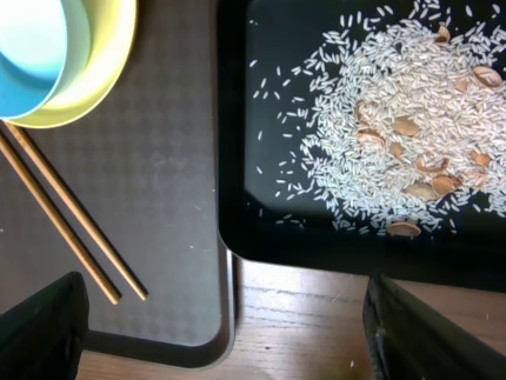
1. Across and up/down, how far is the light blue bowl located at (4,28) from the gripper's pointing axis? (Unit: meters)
Left: 0.175 meters, then up: 0.046 meters.
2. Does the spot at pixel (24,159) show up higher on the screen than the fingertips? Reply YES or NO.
YES.
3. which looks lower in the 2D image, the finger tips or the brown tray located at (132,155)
The finger tips.
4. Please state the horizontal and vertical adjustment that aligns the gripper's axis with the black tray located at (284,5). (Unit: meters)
Right: 0.040 meters, then up: 0.064 meters.
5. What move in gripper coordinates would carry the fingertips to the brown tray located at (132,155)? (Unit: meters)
Left: 0.073 meters, then down: 0.048 meters, then forward: 0.209 meters.
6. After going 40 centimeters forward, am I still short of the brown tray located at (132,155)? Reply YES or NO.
NO.
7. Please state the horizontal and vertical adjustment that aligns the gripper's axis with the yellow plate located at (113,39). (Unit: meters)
Left: 0.080 meters, then up: 0.040 meters.
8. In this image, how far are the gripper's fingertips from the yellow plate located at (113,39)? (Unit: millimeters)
About 236 millimeters.
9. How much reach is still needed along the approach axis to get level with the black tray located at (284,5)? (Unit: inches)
About 7.8 inches.
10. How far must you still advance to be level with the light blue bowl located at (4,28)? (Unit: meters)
About 0.246 meters.
